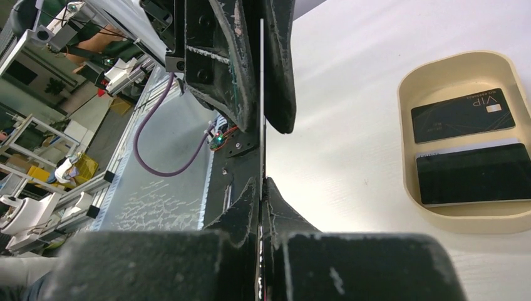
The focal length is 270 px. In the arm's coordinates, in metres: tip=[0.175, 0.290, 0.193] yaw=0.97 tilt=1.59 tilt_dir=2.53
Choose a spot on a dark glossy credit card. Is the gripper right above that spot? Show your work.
Dark glossy credit card: pixel (474, 113)
Spot straight below the gripper: (361, 270)
Gap right in the picture: about 0.157 m
Gap up in the picture: about 0.134 m
Picture right, in the arm's axes = (cos(yaw), sin(yaw)) = (cos(0.97), sin(0.97)) = (0.565, 0.825)
Picture up, in the arm's axes = (-sin(yaw), cos(yaw)) = (-0.825, 0.565)
Move = gap right * picture right + gap up * picture up = 0.157 * (0.565, 0.825) + 0.134 * (-0.825, 0.565) = (-0.022, 0.205) m
New position = tip + move = (0.175, 0.290) + (-0.022, 0.205) = (0.153, 0.495) m
Length of the move = sqrt((-0.022)^2 + 0.205^2) = 0.206 m
Lined up (within 0.02 m)? 0.206 >= 0.02, so no
